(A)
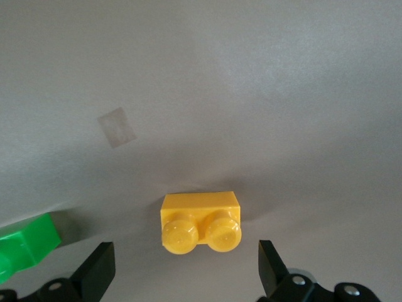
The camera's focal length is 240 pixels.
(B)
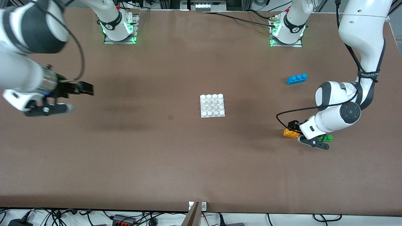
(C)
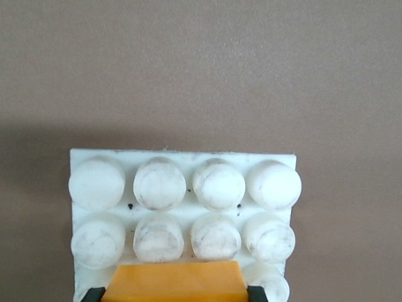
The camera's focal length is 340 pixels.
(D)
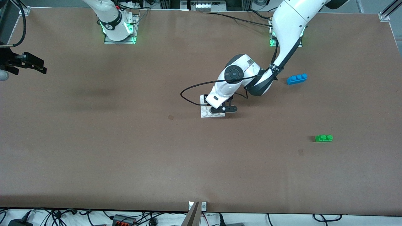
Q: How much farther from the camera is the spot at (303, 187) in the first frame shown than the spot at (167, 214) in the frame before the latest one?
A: 3.7 cm
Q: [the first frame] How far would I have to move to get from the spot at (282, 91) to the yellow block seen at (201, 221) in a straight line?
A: About 13.1 cm
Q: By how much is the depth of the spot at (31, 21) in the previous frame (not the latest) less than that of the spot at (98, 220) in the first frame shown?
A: 4.8 cm
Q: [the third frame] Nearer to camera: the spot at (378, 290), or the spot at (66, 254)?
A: The spot at (66, 254)
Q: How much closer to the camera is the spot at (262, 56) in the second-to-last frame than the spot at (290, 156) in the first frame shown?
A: 2.9 cm
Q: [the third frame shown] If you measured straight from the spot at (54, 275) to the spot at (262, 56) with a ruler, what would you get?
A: About 17.3 cm
